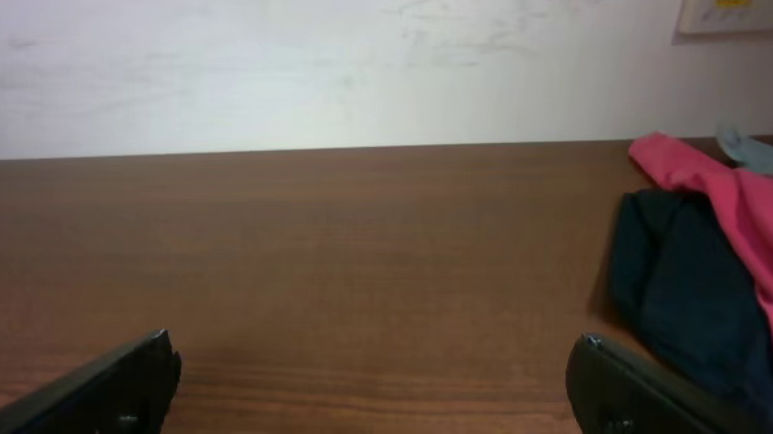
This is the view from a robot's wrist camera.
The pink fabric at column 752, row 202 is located 0.408 metres from the end effector's fingertips.
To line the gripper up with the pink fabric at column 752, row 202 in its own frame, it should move 0.315 metres to the right and 0.079 metres down.
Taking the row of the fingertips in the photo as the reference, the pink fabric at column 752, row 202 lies above it.
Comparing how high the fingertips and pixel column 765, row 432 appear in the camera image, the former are higher.
